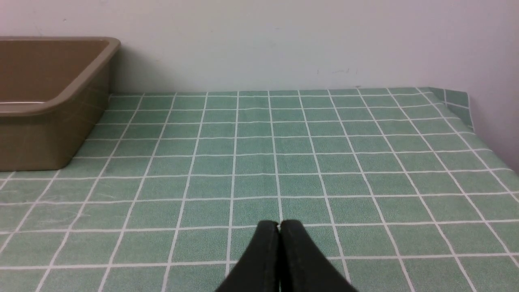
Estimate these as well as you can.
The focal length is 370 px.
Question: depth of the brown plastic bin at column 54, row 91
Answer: 21.1 inches

